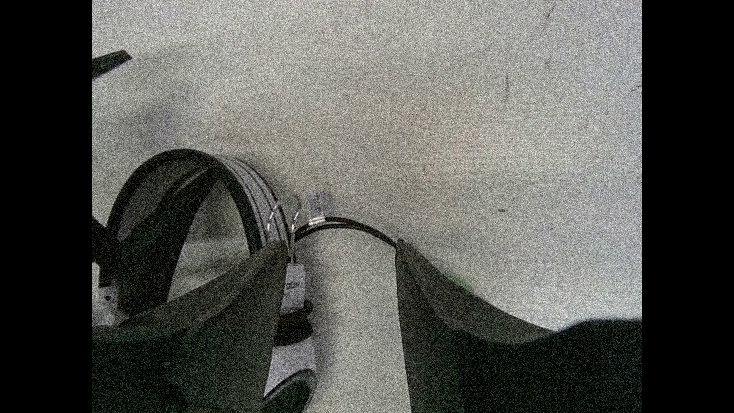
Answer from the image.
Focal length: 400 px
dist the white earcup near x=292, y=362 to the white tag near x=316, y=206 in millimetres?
100
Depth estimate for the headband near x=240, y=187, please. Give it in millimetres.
226
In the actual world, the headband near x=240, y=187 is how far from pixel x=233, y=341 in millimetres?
151
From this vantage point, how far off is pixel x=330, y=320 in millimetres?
272
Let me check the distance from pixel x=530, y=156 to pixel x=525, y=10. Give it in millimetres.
82
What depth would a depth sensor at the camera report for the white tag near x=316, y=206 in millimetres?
269
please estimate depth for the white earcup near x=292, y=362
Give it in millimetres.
219
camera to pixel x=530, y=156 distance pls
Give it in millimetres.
229
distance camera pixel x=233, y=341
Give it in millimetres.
87
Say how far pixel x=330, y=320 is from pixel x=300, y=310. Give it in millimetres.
42
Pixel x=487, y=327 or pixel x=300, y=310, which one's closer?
pixel x=487, y=327
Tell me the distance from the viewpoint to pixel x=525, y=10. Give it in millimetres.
225
